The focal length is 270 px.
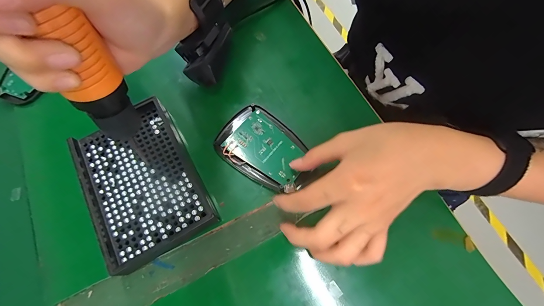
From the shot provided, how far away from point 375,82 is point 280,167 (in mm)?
143

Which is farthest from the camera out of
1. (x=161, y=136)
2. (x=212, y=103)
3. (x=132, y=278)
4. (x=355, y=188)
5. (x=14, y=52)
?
(x=212, y=103)

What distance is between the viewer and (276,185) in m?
0.243

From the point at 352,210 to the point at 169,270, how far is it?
163 millimetres

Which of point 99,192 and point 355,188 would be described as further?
point 99,192

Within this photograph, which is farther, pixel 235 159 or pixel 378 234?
pixel 235 159

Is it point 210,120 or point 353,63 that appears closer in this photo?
point 210,120

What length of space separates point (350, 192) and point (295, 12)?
24.8cm

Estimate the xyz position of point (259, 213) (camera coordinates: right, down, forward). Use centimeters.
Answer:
(-1.2, 5.5, 24.2)

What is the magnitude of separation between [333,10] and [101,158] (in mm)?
550

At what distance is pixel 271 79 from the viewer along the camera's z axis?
0.977 feet

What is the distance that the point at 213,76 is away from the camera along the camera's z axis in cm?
26.2

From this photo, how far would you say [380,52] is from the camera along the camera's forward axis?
261mm

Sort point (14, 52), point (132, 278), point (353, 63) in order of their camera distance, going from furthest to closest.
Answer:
point (353, 63) → point (132, 278) → point (14, 52)

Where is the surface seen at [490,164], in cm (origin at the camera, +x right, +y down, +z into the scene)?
(16.4, 0.9, 20.1)

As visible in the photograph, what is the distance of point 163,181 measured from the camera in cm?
24.1

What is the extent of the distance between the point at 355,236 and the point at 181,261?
0.148 metres

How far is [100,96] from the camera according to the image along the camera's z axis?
156 mm

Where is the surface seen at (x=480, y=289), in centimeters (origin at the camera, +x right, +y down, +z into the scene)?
(16.0, 10.5, 20.5)

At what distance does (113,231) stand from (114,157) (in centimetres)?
6.8

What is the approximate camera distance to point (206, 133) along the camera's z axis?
0.988ft

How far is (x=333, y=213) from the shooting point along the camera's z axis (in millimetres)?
190
